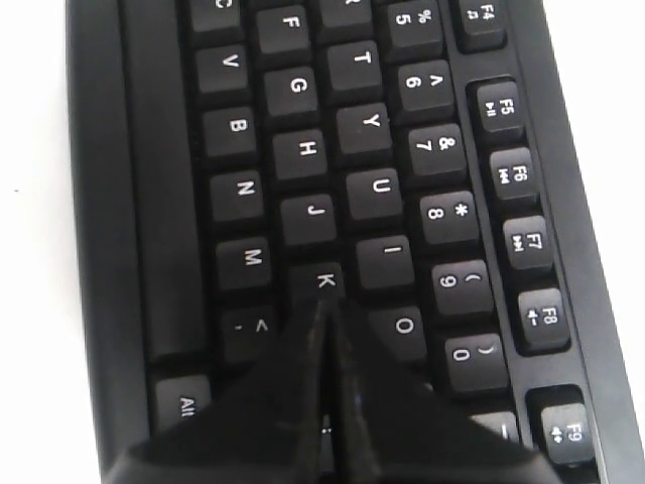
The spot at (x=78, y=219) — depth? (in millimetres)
150

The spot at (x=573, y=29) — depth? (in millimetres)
169

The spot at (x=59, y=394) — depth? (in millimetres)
154

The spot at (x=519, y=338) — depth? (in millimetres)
133

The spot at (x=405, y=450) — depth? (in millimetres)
56

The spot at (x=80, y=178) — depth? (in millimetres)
150

